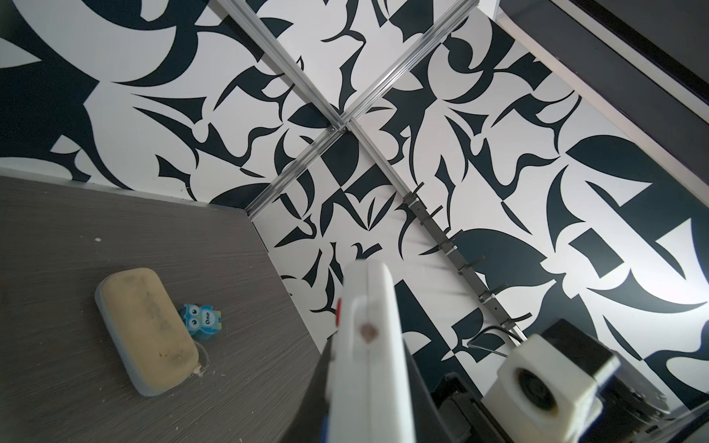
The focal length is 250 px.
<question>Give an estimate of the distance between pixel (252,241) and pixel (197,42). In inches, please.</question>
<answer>19.0</answer>
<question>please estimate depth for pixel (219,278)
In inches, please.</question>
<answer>22.3</answer>
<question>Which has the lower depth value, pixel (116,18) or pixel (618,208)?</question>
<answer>pixel (116,18)</answer>
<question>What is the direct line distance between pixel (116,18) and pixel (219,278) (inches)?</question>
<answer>17.8</answer>
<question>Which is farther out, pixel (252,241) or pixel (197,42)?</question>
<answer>pixel (252,241)</answer>
